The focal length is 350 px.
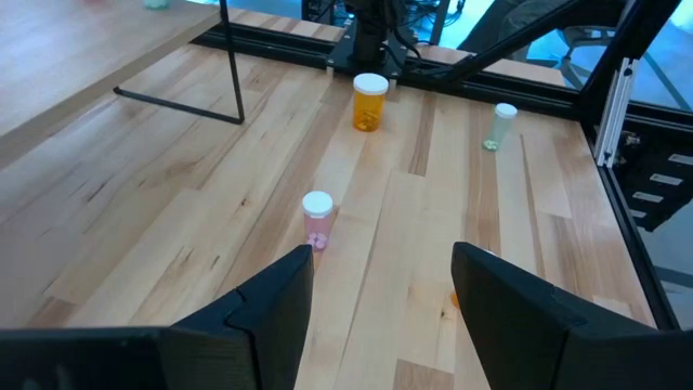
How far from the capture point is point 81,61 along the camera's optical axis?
0.912 feet

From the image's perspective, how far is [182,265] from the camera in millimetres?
325

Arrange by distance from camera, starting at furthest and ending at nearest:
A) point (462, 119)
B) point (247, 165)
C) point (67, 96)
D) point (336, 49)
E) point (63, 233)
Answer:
point (336, 49) → point (462, 119) → point (247, 165) → point (63, 233) → point (67, 96)

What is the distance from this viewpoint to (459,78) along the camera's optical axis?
564 mm

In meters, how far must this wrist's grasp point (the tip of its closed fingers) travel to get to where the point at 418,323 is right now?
0.223

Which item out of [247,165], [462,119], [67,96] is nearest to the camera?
[67,96]

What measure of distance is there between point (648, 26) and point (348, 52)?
41.7 cm

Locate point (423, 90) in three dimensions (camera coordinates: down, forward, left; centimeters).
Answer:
(-18.1, 58.7, -12.4)

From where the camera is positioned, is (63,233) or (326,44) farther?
(326,44)

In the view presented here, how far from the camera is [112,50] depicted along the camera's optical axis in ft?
0.963

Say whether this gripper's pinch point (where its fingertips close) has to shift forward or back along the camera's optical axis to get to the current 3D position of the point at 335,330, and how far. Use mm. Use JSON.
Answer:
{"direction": "forward", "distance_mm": 186}

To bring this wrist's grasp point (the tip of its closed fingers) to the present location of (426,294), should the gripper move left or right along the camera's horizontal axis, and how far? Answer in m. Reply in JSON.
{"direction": "right", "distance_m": 0.061}

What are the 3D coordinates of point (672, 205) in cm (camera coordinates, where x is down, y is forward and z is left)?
(1.2, 60.0, -55.8)

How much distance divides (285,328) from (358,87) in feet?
1.355

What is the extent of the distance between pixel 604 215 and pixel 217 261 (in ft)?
1.456

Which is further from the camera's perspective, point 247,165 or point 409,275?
point 247,165

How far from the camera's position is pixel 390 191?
41.6 centimetres

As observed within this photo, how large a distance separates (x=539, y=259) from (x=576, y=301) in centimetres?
33.9

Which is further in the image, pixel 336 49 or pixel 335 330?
pixel 336 49

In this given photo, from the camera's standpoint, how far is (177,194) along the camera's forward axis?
0.385 metres

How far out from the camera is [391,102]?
55.3 cm

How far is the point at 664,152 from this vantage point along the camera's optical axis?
55.0 cm

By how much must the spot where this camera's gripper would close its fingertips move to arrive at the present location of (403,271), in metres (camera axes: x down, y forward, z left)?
(0.052, 0.233, -0.042)

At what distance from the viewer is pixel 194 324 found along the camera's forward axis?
0.060 meters

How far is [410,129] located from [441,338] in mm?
302

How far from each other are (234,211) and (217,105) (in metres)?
0.208

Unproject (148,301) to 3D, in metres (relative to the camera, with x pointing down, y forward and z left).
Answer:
(0.089, 0.299, 0.173)
